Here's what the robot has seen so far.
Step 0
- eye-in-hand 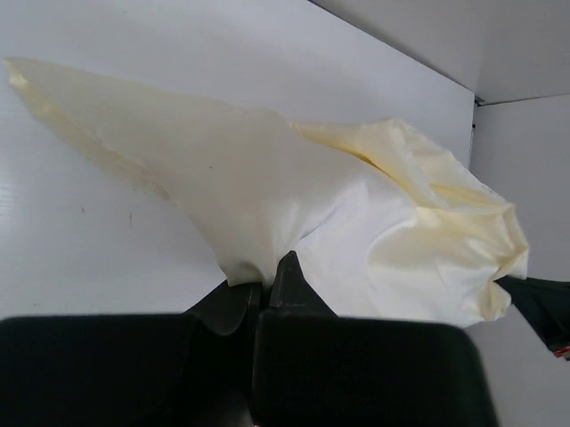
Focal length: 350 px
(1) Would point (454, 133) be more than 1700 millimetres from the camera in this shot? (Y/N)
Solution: N.
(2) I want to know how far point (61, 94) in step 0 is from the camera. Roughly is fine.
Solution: About 310 millimetres.
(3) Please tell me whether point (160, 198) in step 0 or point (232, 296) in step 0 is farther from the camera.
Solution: Point (160, 198) in step 0.
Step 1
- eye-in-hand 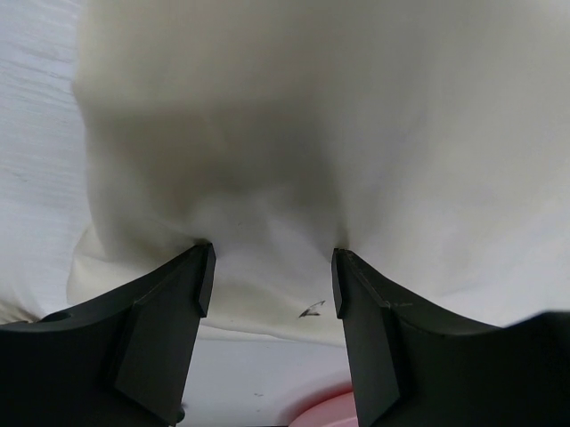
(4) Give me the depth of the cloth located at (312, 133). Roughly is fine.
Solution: About 117 millimetres.
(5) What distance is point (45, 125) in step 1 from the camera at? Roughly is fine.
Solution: About 103 millimetres.
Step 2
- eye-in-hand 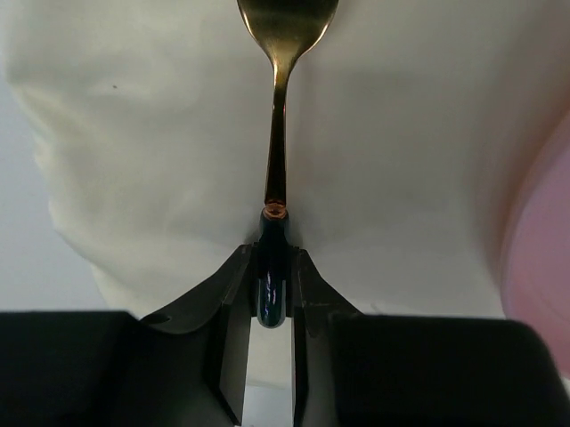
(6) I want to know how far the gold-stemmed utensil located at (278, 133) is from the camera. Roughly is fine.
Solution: About 113 millimetres.
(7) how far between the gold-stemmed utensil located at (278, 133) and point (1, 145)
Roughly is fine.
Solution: About 118 millimetres.
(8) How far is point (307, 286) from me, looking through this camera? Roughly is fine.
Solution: About 100 millimetres.
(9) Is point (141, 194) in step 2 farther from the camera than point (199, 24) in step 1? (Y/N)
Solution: Y.
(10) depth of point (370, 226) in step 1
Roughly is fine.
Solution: About 152 millimetres.
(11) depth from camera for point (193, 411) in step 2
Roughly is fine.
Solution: About 69 millimetres.
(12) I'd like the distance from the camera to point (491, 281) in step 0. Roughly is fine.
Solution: About 390 millimetres.
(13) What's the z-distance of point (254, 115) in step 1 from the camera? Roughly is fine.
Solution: About 110 millimetres.
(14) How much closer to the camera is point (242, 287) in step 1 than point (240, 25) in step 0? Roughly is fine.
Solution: 246 millimetres.
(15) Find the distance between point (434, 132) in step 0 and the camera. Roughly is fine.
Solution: About 700 millimetres.
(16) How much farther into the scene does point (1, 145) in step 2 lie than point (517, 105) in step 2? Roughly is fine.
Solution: About 36 millimetres.
